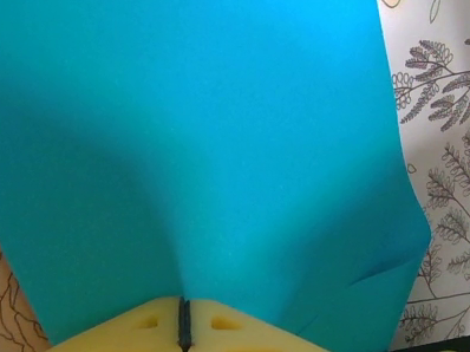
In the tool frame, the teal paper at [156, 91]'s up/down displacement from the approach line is 4.6 centimeters up.
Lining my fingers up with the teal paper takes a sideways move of 0.5 centimeters left.
